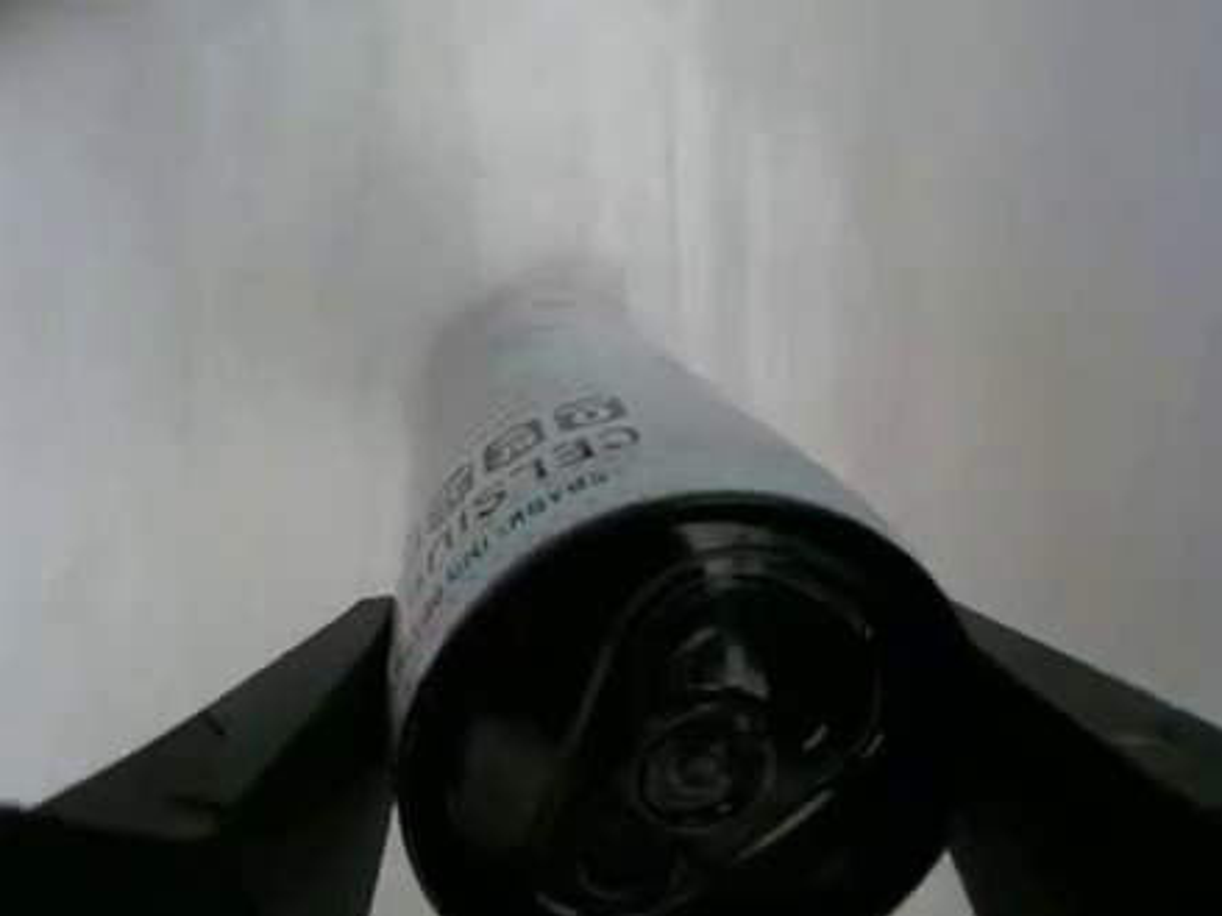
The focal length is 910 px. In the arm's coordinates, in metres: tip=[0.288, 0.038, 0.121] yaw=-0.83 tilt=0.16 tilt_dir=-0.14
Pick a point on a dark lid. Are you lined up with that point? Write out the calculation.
Dark lid: at (666, 758)
Going straight down, the gripper lands at: (658, 654)
Offset right in the image ~ -0.004 m
Offset up in the image ~ 0.000 m
Image right, in the arm's axes = (cos(yaw), sin(yaw)) = (cos(-0.83), sin(-0.83)) = (0.675, -0.738)
Image up, in the arm's axes = (-sin(yaw), cos(yaw)) = (0.738, 0.675)
Move = offset right * image right + offset up * image up = -0.004 * (0.675, -0.738) + 0.000 * (0.738, 0.675) = (-0.003, 0.003) m
Target = tip + move = (0.288, 0.038) + (-0.003, 0.003) = (0.285, 0.041) m
Length of the move = sqrt((-0.003)**2 + 0.003**2) = 0.004 m
Lined up (within 0.02 m)? 0.004 < 0.02, so yes
